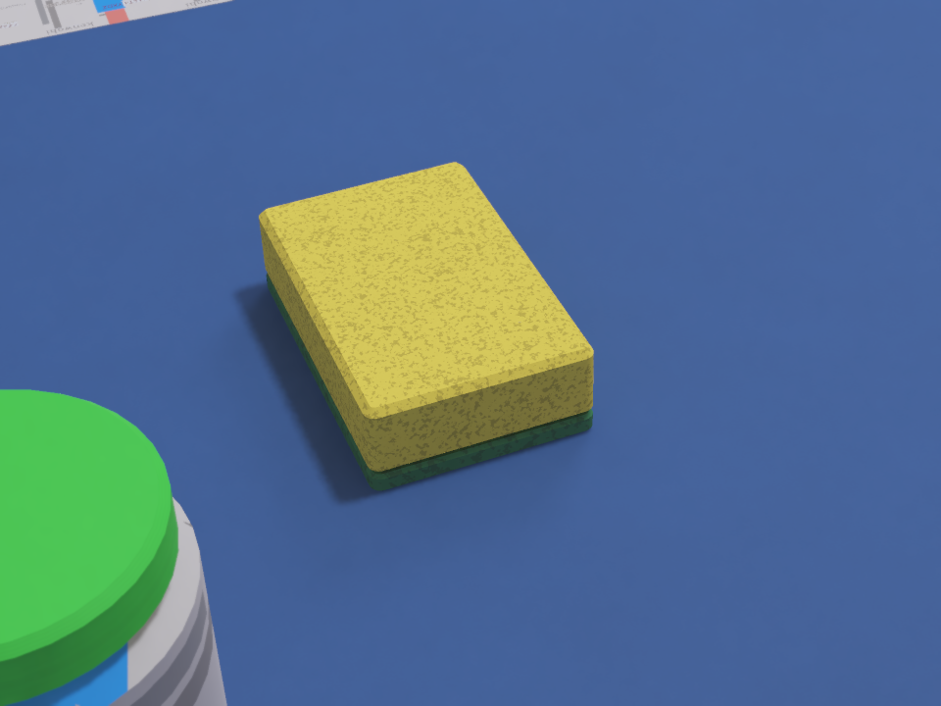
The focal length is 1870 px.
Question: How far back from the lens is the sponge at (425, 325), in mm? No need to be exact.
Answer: 497 mm

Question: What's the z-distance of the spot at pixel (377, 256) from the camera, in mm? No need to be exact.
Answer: 521 mm

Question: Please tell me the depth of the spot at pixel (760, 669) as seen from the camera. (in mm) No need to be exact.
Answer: 440 mm

